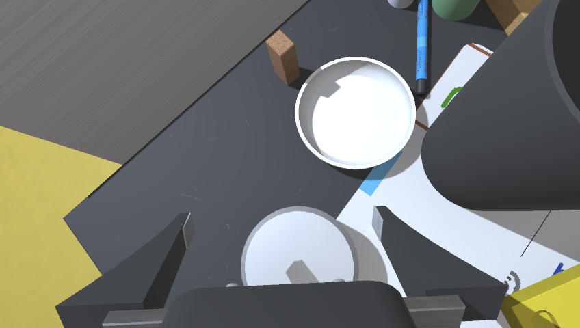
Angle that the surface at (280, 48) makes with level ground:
1 deg
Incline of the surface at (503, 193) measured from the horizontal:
88 deg
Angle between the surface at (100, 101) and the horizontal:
90 deg
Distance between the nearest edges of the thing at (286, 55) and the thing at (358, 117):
1.4 cm
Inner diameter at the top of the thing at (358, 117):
9.2 cm
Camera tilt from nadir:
13 deg
